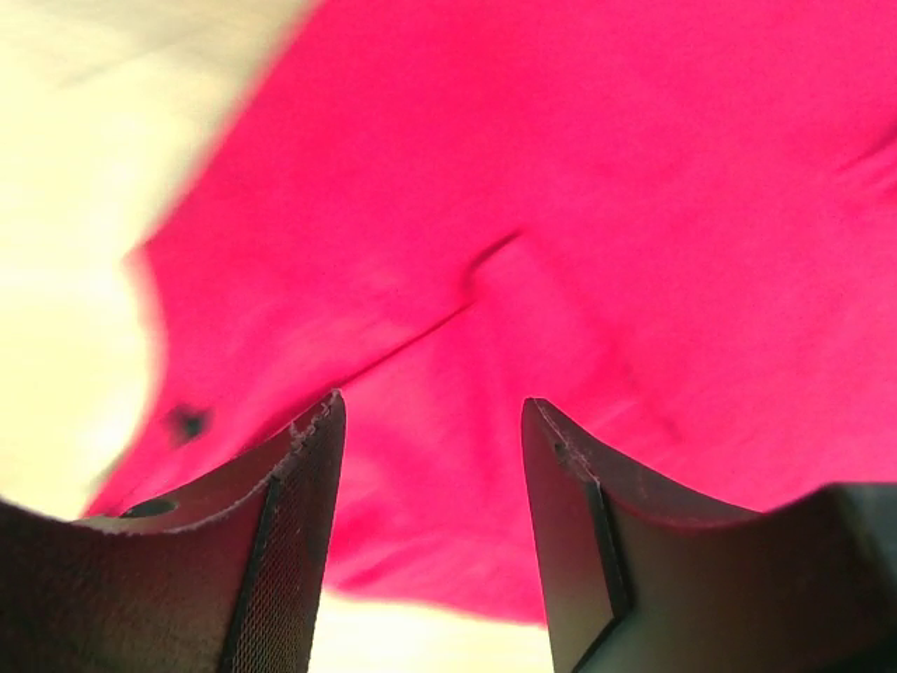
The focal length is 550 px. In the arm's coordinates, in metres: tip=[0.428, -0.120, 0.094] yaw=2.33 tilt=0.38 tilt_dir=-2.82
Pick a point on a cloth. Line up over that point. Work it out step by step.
Cloth: at (618, 209)
Where the gripper would land: (404, 284)
Error right in the picture ≈ 0.083 m
Error up in the picture ≈ 0.027 m
Picture right, in the arm's axes = (cos(yaw), sin(yaw)) = (cos(2.33), sin(2.33)) = (-0.688, 0.725)
Picture up, in the arm's axes = (-sin(yaw), cos(yaw)) = (-0.725, -0.688)
Move = error right * picture right + error up * picture up = 0.083 * (-0.688, 0.725) + 0.027 * (-0.725, -0.688) = (-0.077, 0.042) m
New position = tip + move = (0.428, -0.120) + (-0.077, 0.042) = (0.351, -0.078) m
Distance to move = sqrt((-0.077)^2 + 0.042^2) = 0.088 m
Lined up to begin with (within 0.02 m)? 0.088 >= 0.02, so no
